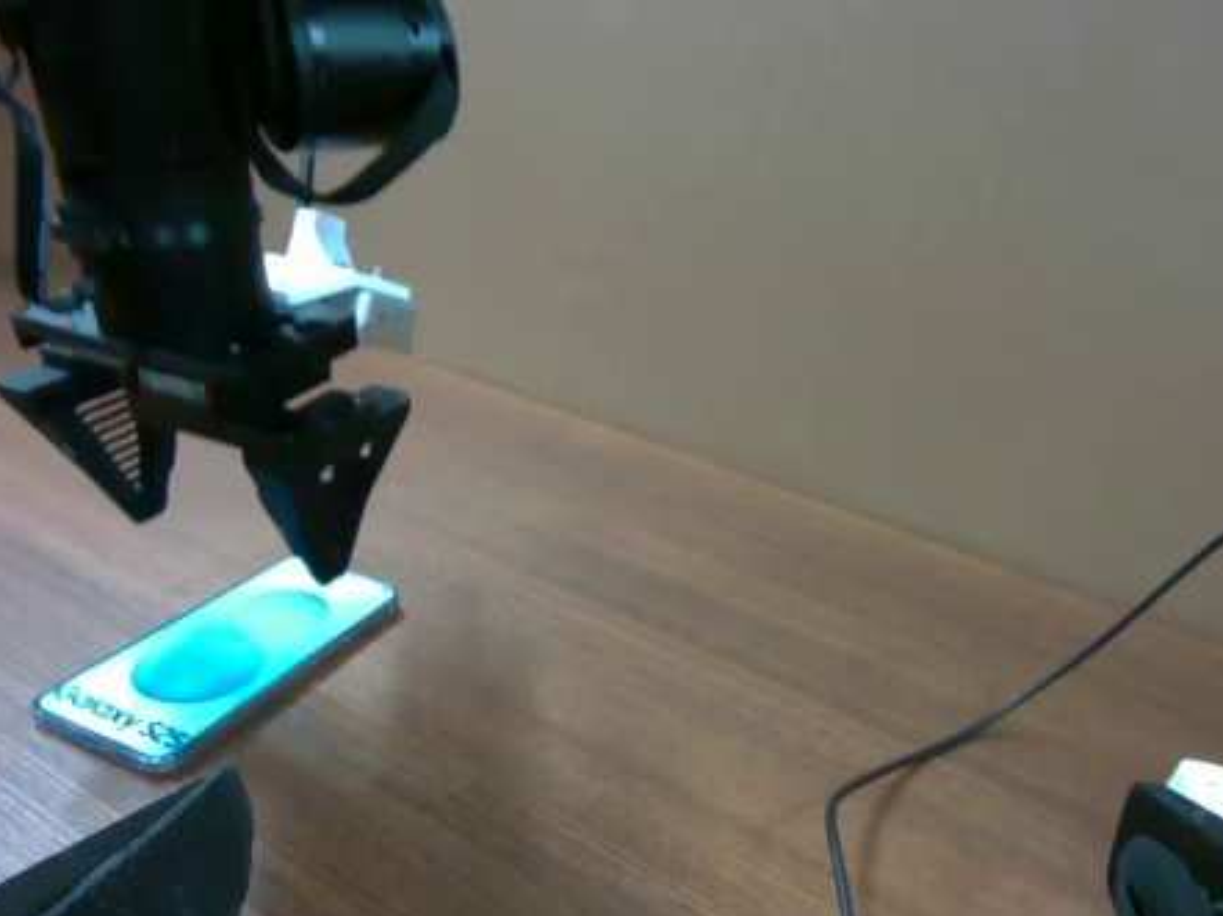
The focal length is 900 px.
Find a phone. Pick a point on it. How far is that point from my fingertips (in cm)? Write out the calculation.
Where the fingertips would meet: at (681, 825), depth ≈ 9.5 cm
Phone: at (172, 690), depth ≈ 35.7 cm
Forward = object depth - fingertip depth = 35.7 - 9.5 = 26.2 cm
Right of the fingertips ≈ -20.4 cm
Down from the fingertips ≈ 4.3 cm
Straight-line distance = √(forward² + right² + down²) = √(26.2² + (-20.4)² + 4.3²) = 33.5 cm
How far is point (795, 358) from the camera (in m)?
0.638
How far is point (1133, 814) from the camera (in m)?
0.091
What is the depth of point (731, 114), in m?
0.604
